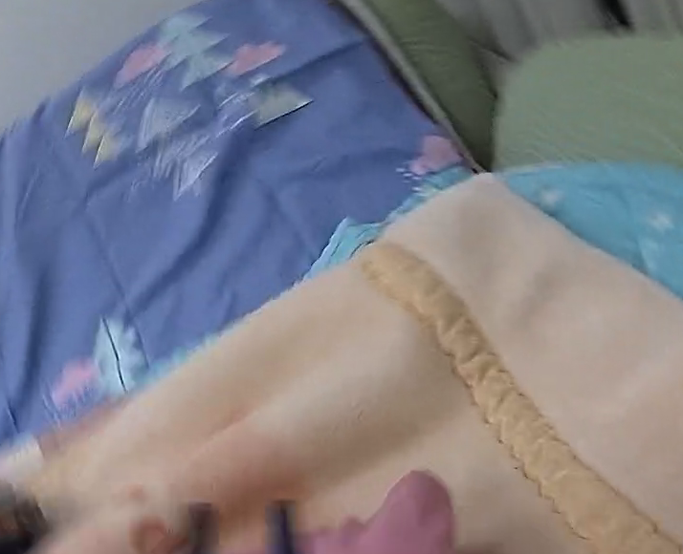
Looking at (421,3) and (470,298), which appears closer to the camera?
(470,298)

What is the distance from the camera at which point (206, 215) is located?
85.5 centimetres

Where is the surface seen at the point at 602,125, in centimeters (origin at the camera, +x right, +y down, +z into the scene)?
(29.4, -17.6, 60.3)

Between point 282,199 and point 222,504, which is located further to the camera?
point 282,199

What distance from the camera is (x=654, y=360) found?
0.992 feet

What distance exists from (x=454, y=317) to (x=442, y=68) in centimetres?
69.5

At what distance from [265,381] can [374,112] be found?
0.569 m

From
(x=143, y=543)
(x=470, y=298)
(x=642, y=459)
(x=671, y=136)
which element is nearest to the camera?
(x=642, y=459)

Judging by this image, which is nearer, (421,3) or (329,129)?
(329,129)

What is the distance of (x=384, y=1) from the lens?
0.976 meters

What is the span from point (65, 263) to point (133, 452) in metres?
0.539

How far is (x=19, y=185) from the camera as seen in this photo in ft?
2.873

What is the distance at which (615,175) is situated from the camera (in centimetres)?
53.5

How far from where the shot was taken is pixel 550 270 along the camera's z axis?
1.343 ft

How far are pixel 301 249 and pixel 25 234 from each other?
457 mm

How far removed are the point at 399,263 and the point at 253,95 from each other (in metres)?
0.550

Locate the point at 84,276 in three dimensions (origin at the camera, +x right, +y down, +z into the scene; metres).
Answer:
(-0.398, -0.009, 0.862)

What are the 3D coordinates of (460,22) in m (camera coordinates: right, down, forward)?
(0.252, -0.514, 1.096)

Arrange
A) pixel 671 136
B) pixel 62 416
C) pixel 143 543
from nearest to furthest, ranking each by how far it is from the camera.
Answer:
1. pixel 143 543
2. pixel 671 136
3. pixel 62 416

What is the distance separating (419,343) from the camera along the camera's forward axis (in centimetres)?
40.3

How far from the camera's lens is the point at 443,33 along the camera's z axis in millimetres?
999

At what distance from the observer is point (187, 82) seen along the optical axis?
902 millimetres

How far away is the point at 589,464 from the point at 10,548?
41.4 centimetres
